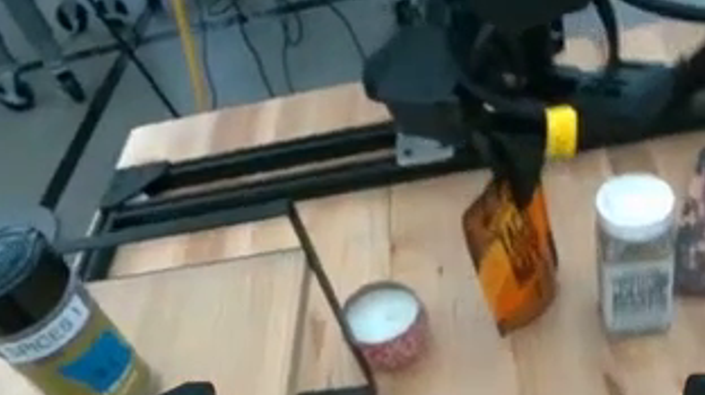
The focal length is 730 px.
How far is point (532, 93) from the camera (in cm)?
40.5
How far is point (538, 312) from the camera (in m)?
0.529
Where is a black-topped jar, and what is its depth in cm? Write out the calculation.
Position in the image: (14, 294)
Opposite edges: (7, 362), (91, 297)
Apparent span = √((91 − 7)² + (362 − 297)²) = 106 px
True span ≈ 4.2 cm
Depth = focal length × true span / apparent span = 730 × 4.2 / 106 = 28.9 cm
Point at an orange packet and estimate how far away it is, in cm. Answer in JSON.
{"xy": [507, 229], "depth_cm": 48.3}
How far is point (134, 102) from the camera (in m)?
2.483
